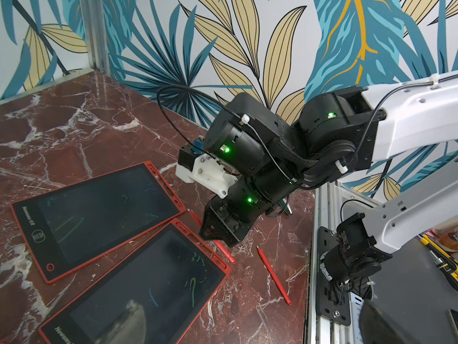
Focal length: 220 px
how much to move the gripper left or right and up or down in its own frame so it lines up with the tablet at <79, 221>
The gripper should go 28.3 centimeters left and 11.9 centimeters down.
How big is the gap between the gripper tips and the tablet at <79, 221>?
Close to 38.4 centimeters.
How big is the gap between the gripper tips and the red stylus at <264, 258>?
Close to 35.7 centimeters.
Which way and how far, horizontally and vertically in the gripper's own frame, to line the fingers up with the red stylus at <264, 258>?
Shift 2.5 centimeters right and 23.2 centimeters down.
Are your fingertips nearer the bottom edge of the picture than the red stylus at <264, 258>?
Yes.
